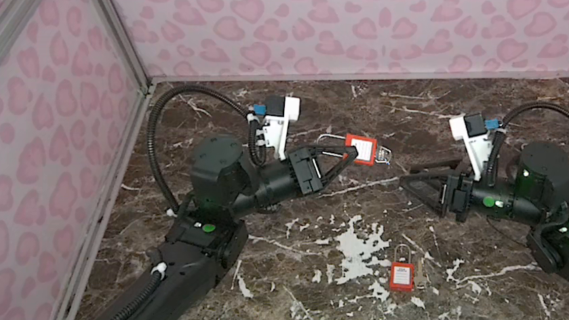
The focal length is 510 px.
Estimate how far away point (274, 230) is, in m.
0.978
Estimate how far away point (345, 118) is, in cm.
115.8
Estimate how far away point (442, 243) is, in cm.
95.3
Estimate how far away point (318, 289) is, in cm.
90.2
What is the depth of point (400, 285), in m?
0.891
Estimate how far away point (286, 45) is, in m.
1.198
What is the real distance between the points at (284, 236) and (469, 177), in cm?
42.9
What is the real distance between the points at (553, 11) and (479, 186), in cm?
61.1
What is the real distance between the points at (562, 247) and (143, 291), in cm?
47.7
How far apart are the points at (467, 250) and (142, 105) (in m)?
0.830
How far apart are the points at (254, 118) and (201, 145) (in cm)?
9.4
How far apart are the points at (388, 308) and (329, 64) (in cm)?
60.1
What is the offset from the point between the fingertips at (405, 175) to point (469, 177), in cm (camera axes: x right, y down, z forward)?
7.9, -0.5, -7.1
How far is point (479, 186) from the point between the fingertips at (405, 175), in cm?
11.2
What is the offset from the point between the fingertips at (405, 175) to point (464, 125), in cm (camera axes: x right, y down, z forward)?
7.5, -7.5, -5.8
